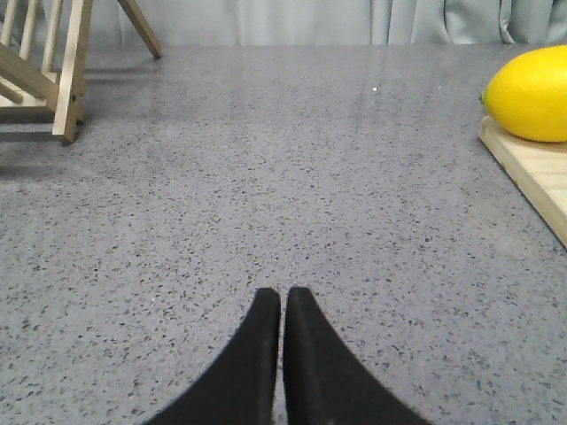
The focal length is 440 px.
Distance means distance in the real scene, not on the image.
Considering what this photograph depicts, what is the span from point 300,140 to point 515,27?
45.5 cm

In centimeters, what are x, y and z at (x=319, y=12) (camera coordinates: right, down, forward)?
(5.0, -25.9, 62.5)

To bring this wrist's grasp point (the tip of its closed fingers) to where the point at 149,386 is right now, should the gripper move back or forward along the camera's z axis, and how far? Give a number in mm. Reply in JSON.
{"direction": "forward", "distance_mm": 61}

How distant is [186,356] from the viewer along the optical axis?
18.9 cm

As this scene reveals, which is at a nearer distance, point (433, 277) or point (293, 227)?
point (433, 277)

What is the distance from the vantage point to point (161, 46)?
0.648 meters

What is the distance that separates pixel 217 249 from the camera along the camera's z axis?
0.822 feet

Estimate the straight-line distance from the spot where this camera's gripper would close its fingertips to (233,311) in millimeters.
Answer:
100

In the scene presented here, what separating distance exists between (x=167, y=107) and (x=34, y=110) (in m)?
0.122

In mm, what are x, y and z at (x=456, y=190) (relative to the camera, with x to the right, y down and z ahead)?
(118, -3, 299)

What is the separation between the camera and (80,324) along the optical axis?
20.6cm

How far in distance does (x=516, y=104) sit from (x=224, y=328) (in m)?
0.243

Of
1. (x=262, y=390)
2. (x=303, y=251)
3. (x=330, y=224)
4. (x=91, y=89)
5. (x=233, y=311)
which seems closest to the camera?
(x=262, y=390)

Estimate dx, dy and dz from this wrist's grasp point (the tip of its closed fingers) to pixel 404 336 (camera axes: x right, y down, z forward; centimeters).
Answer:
(5.4, 3.0, 8.0)

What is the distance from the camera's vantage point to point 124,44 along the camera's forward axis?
2.137ft

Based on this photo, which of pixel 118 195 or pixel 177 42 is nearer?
pixel 118 195

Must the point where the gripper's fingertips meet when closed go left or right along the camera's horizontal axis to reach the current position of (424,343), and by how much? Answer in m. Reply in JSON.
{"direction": "right", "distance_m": 0.062}

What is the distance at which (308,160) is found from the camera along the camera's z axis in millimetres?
342

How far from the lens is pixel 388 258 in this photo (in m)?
0.241

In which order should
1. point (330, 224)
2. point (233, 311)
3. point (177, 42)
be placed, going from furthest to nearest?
point (177, 42) > point (330, 224) > point (233, 311)

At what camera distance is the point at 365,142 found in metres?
0.366

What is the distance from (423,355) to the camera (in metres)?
0.187

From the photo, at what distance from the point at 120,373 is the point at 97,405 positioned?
0.015 metres

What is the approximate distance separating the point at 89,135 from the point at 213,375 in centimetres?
36.1

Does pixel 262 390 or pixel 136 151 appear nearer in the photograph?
pixel 262 390

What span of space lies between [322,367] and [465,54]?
596mm

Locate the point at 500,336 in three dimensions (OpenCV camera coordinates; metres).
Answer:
(0.096, 0.063, 0.196)
